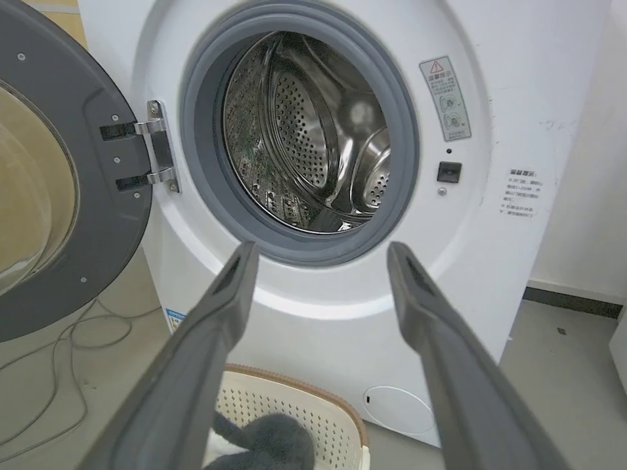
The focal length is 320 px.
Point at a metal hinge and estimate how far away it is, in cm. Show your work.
Position in the image: (153, 128)
Opposite edges: (147, 106), (161, 182)
Size in the image = sqrt((161 - 147)^2 + (182 - 106)^2) = 77 px
True size: about 11.3 cm
Depth = focal length * true size / size in the image = 320 * 11.3 / 77 = 47.0 cm
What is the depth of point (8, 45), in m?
0.339
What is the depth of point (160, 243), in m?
0.574
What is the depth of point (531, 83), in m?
0.268
